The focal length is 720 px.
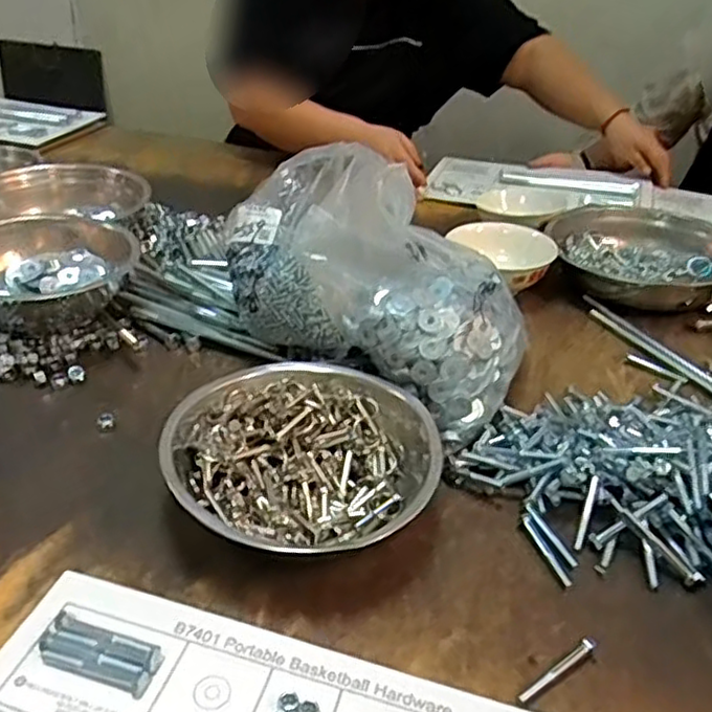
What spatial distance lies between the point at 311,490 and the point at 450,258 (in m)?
0.29

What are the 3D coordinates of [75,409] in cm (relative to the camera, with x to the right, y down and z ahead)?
(-27.2, 5.2, 69.1)

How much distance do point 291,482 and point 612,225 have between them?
719 mm

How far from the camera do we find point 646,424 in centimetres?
65.8

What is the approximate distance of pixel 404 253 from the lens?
0.67 m

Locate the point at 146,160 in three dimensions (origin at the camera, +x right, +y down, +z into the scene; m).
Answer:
(-0.406, -0.378, 1.380)

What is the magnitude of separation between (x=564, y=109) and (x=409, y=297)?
0.93 m

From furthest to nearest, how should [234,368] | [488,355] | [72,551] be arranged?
[234,368], [488,355], [72,551]

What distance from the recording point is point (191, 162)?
1.35 meters

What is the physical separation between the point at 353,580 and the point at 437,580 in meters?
0.06

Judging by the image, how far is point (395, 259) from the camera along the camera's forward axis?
661 millimetres

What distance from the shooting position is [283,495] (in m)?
0.56

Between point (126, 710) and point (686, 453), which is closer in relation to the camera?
point (126, 710)

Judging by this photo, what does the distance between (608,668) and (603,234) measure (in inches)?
28.84

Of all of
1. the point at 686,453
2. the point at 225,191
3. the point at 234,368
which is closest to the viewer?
the point at 686,453

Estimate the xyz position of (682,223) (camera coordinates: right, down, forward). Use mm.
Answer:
(465, -189, 1031)

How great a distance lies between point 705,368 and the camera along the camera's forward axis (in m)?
0.82

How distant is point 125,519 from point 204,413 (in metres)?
0.11

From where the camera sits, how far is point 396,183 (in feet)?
2.51

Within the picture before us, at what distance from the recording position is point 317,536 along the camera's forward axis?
1.765 feet

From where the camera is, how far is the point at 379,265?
65.9 cm

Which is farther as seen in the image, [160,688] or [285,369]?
[285,369]
